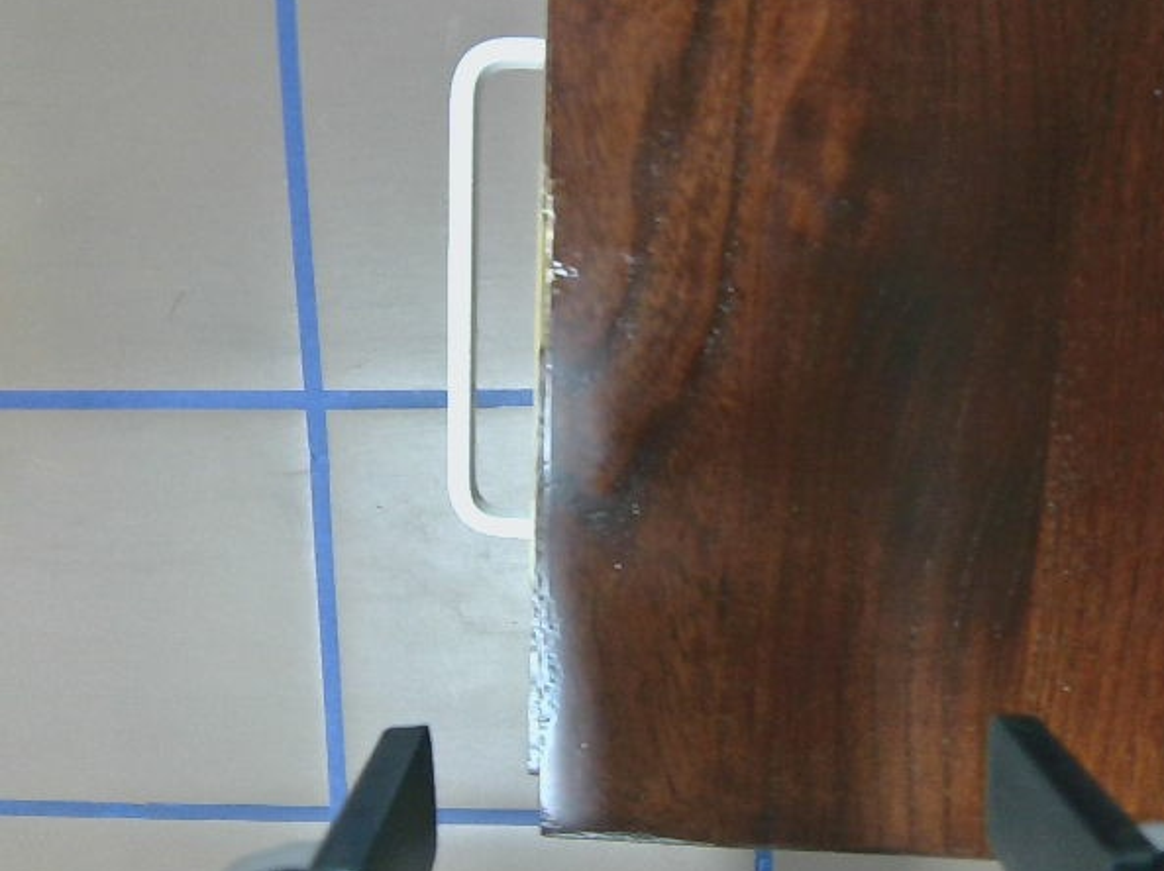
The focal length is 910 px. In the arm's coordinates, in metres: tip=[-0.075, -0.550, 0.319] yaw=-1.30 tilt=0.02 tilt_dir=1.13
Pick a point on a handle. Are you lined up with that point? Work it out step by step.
Handle: at (513, 50)
Spot straight below the gripper: (684, 571)
Error right in the picture ≈ -0.052 m
Error up in the picture ≈ 0.162 m
Picture right, in the arm's axes = (cos(yaw), sin(yaw)) = (cos(-1.30), sin(-1.30)) = (0.267, -0.964)
Picture up, in the arm's axes = (-sin(yaw), cos(yaw)) = (0.964, 0.267)
Move = error right × picture right + error up × picture up = -0.052 × (0.267, -0.964) + 0.162 × (0.964, 0.267) = (0.142, 0.093) m
Goal = tip + move = (-0.075, -0.550) + (0.142, 0.093) = (0.067, -0.457) m
Length of the move = √(0.142² + 0.093²) = 0.170 m
Lined up (within 0.02 m)? 0.170 ≥ 0.02, so no
